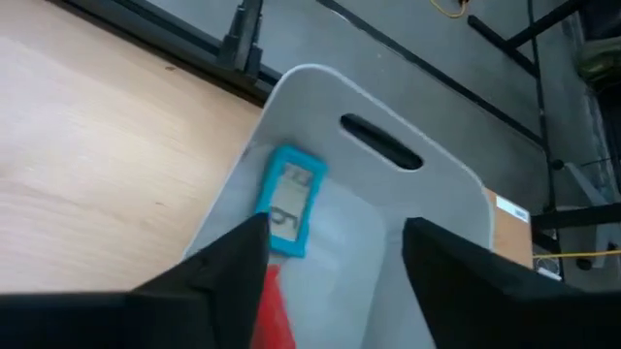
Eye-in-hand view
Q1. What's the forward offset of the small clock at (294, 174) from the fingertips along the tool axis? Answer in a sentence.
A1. The remaining forward travel before the fingers are even with the small clock at (294, 174) is 9.1 cm.

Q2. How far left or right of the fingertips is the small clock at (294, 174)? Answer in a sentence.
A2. To line the gripper up with the small clock at (294, 174), it needs to move 2.0 cm to the left.

